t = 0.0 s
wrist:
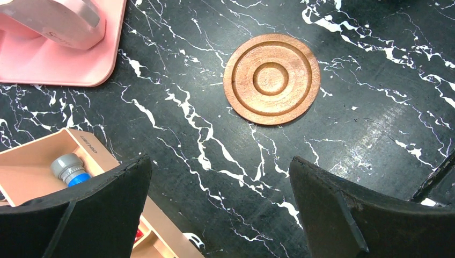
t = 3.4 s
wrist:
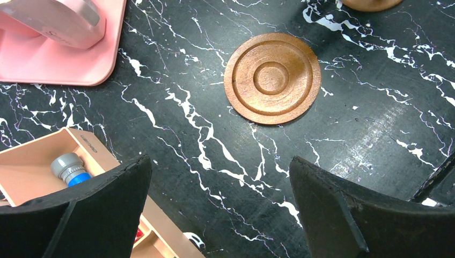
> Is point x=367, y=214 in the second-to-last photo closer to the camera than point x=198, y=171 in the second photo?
Yes.
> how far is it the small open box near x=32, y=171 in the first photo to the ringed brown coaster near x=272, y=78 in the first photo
29.7 centimeters.
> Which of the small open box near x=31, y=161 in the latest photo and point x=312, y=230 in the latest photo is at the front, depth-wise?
Point x=312, y=230 in the latest photo.
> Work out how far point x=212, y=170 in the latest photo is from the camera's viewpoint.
27.3 centimeters.
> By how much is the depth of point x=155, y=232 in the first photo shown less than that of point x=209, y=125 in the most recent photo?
4.9 centimeters.
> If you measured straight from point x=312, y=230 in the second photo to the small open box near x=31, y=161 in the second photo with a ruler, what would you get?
30.8 centimeters.
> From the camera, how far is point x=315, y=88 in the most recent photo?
25.3 centimeters.
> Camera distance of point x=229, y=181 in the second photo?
26.7 centimeters.
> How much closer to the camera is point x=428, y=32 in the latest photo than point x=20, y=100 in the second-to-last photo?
9.6 centimeters.
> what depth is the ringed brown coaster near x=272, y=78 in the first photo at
27.0 centimeters.
